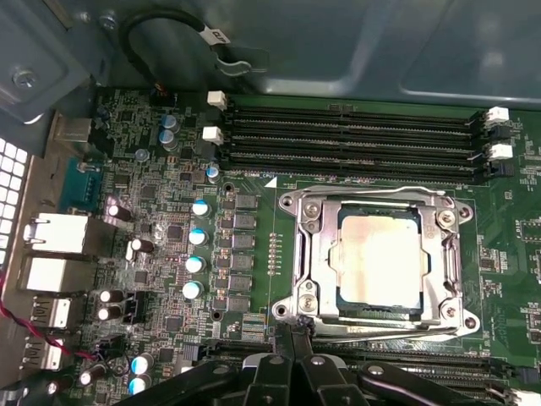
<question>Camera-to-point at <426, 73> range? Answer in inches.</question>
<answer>I'd estimate 6.7 inches.</answer>
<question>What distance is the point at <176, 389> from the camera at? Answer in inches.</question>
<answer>The depth is 3.4 inches.</answer>
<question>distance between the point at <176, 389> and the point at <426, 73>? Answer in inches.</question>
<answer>I get 6.9 inches.</answer>
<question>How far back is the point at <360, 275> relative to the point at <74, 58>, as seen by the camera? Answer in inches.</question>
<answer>1.3 inches more distance.</answer>
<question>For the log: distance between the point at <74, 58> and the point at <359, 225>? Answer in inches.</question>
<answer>Somewhere around 5.8 inches.</answer>
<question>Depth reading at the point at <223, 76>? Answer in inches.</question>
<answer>It's roughly 7.2 inches from the lens.</answer>
